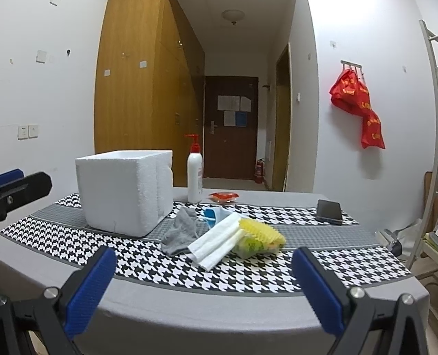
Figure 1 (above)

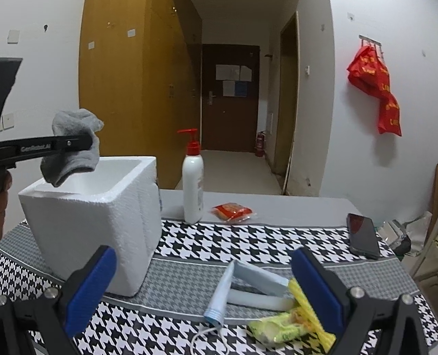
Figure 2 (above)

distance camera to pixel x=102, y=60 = 123 cm
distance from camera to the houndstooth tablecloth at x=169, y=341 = 20 cm
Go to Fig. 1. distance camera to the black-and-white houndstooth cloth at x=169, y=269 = 31 cm
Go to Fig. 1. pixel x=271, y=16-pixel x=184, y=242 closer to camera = Pixel x=184, y=242
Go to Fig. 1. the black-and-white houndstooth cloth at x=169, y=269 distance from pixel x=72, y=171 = 154 cm
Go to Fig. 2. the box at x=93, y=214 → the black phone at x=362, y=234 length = 52 cm
